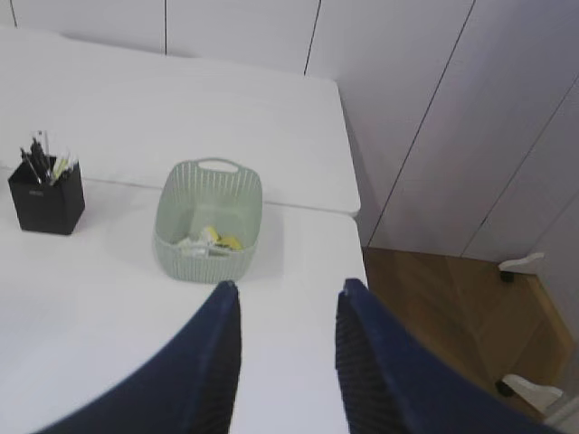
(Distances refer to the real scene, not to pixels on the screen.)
How far do you reckon point (354, 175) is from point (173, 17)?
Answer:
Looks like 68 cm.
What's the distance from my viewpoint to point (182, 69)?
Answer:
120 cm or so.
Pick the nearer of point (544, 173) and point (354, 175).
Answer:
Point (354, 175) is closest.
Compute the depth of point (173, 17) in camera coordinates.
Answer:
120 cm, roughly.
Is the camera more than 300 cm away from point (509, 315)? Reply YES or NO.
Answer:
NO
